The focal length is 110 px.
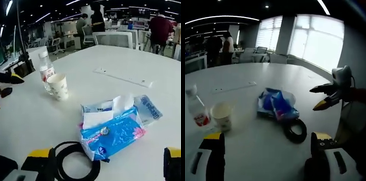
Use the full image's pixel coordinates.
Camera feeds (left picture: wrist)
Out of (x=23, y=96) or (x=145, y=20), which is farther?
(x=145, y=20)

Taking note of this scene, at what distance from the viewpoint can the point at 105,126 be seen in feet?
0.68

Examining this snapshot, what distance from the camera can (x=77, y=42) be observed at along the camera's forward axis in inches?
156.07

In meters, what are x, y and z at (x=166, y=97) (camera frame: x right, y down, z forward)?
(0.289, 0.023, 0.337)

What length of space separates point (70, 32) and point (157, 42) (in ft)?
12.82

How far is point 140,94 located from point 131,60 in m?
0.39

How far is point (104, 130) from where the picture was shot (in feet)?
0.68

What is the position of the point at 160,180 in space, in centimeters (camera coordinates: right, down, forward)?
(14.0, 19.0, 12.8)

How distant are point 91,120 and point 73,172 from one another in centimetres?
13.5

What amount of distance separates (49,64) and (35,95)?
0.17 metres

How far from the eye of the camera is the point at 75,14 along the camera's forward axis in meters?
4.76

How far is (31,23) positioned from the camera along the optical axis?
4163 mm

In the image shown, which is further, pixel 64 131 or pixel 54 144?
pixel 64 131

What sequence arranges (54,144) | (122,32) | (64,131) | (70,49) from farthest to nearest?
(70,49) → (122,32) → (64,131) → (54,144)

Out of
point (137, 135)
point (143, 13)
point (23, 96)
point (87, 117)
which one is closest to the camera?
point (87, 117)

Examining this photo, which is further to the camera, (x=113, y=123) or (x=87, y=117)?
(x=113, y=123)

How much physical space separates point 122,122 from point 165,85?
34.8 centimetres

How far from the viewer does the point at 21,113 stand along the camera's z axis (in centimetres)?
37.4

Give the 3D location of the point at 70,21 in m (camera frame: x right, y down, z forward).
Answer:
(-1.113, -3.468, 4.563)

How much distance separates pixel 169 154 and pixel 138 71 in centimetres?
52.5

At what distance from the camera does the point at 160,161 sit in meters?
0.17

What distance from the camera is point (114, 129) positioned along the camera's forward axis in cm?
20.6
